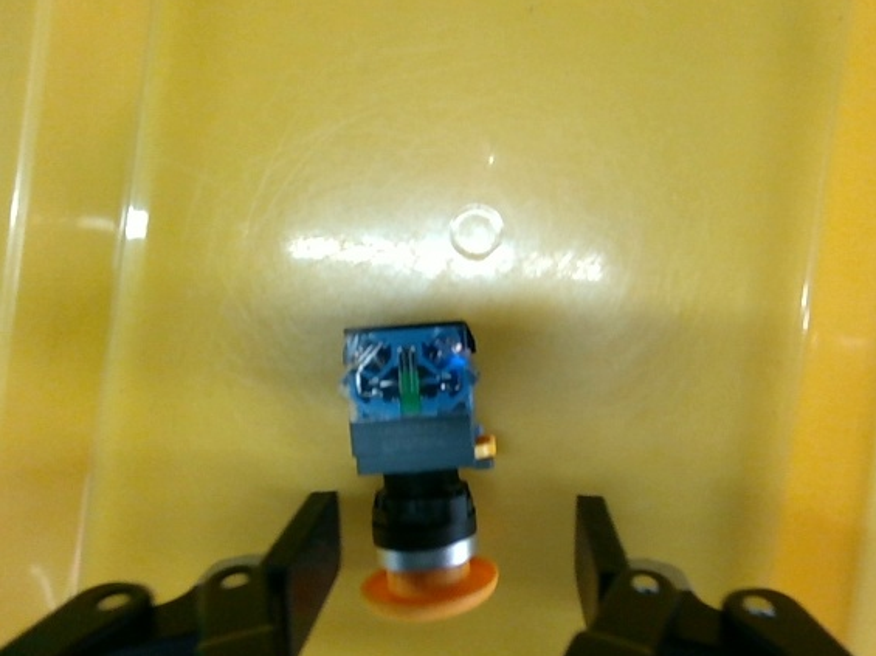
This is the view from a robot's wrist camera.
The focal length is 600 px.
[request] Looking at the image, how far left or right of the fingertips is the yellow-capped button at pixel (413, 430)? Roughly is fine.
[reply] 12 millimetres to the left.
[request] Along the gripper frame's vertical axis, how far is the yellow-capped button at pixel (413, 430) from where the gripper points? Roughly is fine.
[reply] 27 millimetres up.
